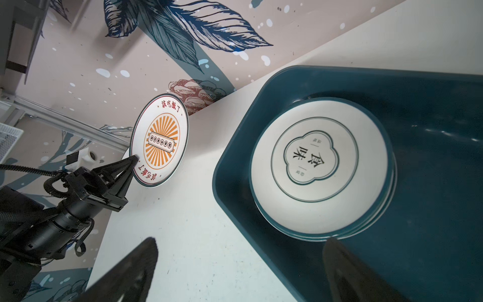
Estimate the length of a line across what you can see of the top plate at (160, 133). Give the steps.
Real size ≈ 17.4 cm
Edge pixels: (146, 186), (171, 95)
Size in pixels = √((171 - 146)² + (186 - 95)²) = 94 px
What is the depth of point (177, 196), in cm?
45.6
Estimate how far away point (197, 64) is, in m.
0.440
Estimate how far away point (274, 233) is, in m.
0.252
